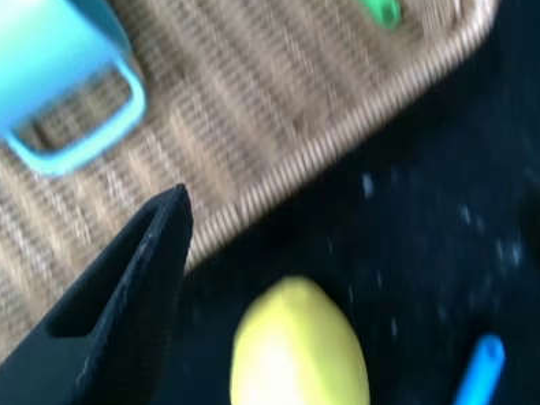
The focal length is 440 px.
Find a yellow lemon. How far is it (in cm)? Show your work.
Location: (300, 374)
Endpoints: (232, 364), (363, 361)
Size in pixels = √((363 − 232)² + (364 − 361)²) = 131 px
Actual size ≈ 6.0 cm
Depth = focal length × actual size ÷ size in pixels = 440 × 6.0 ÷ 131 = 20.2 cm
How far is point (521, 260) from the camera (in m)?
0.244
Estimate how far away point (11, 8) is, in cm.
15.7
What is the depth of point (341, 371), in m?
0.193
